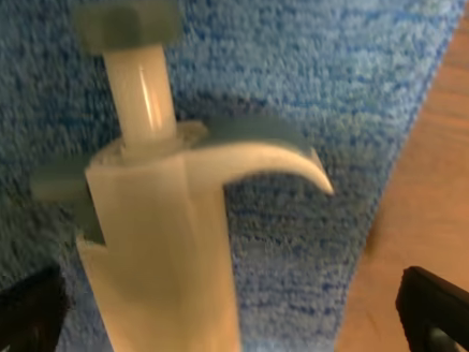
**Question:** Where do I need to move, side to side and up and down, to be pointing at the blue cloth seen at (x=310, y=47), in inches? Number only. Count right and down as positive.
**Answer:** 0.7, -2.5

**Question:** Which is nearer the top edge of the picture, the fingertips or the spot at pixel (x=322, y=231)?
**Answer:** the spot at pixel (x=322, y=231)

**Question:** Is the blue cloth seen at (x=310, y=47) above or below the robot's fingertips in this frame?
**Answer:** above

